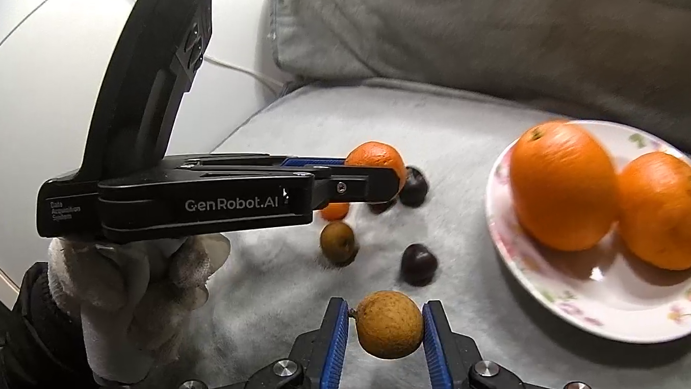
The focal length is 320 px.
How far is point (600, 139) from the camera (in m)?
0.196
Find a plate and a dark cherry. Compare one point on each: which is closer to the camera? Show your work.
Plate: at (607, 292), depth ≈ 14.2 cm
Dark cherry: at (420, 264), depth ≈ 18.2 cm
Comparison: 14.2 < 18.2
Closer: plate
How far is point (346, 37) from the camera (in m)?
0.386
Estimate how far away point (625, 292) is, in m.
0.137
